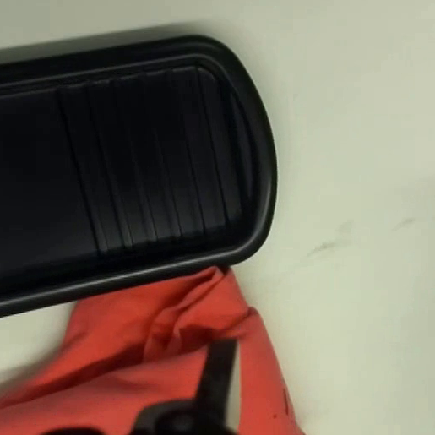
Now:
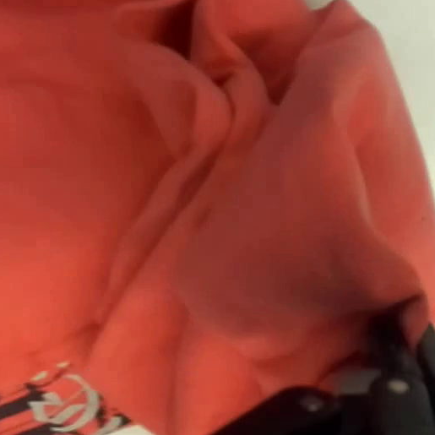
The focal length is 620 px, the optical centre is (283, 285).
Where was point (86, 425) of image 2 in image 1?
out of view
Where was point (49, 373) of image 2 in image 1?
out of view
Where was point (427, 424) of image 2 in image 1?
on the gripper
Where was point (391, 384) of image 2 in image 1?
on the gripper
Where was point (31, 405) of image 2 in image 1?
out of view
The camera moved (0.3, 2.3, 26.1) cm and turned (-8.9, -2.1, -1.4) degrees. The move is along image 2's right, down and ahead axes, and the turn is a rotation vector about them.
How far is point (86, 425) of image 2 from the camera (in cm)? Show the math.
Same point in image 1: out of view, so can't triangulate
Depth: about 24.2 cm
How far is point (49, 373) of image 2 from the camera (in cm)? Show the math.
Same point in image 1: out of view, so can't triangulate
Depth: about 22.8 cm
